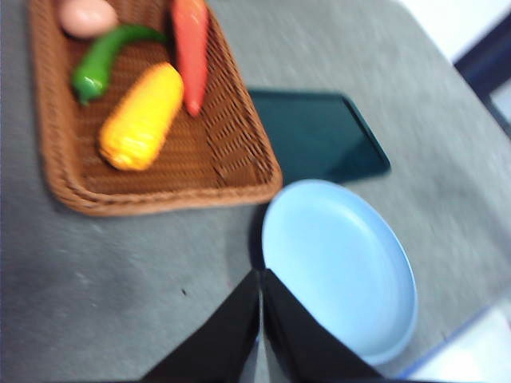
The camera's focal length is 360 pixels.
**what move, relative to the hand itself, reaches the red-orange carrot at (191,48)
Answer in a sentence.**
Relative to the jaws and in their own frame, the red-orange carrot at (191,48) is 3.1 inches left, 3.1 inches up and 13.1 inches forward.

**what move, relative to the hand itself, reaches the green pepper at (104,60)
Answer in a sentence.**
Relative to the jaws and in their own frame, the green pepper at (104,60) is 6.0 inches left, 2.6 inches up and 10.6 inches forward.

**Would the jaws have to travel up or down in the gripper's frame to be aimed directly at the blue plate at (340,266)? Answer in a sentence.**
To aim directly at the blue plate at (340,266), the end effector must shift, in its own frame, down.

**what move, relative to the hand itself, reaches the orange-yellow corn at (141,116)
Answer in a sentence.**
Relative to the jaws and in their own frame, the orange-yellow corn at (141,116) is 4.1 inches left, 0.9 inches up and 8.4 inches forward.

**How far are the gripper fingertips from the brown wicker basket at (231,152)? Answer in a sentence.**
The separation between the fingertips and the brown wicker basket at (231,152) measures 10.6 inches.

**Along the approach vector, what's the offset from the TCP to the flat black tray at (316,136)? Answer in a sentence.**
Depth-wise, along the approach, the flat black tray at (316,136) lies in front of the fingers by 16.1 inches.

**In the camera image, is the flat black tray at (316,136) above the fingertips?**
Yes.

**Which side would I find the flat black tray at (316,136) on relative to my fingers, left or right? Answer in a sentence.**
With respect to the fingers, the flat black tray at (316,136) is located on the right.

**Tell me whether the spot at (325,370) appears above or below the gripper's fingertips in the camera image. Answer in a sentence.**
In the camera image, the spot at (325,370) is below the gripper's fingertips.

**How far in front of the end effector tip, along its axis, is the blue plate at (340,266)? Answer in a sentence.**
Measured along the approach axis, the fingertips are short of the blue plate at (340,266) by 9.9 inches.

